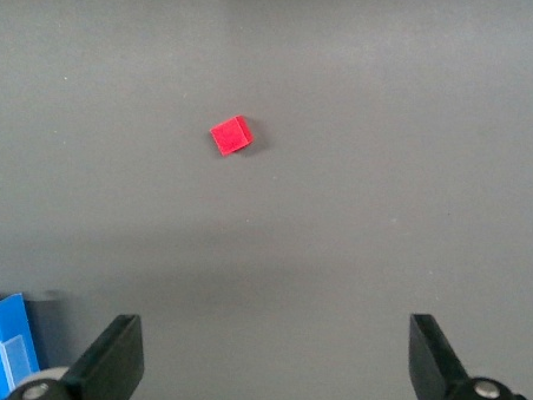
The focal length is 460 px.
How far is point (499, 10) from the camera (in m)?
0.551
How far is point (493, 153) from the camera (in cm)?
57.9
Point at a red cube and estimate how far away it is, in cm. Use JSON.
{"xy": [231, 133], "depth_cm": 56.9}
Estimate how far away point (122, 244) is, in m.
0.611
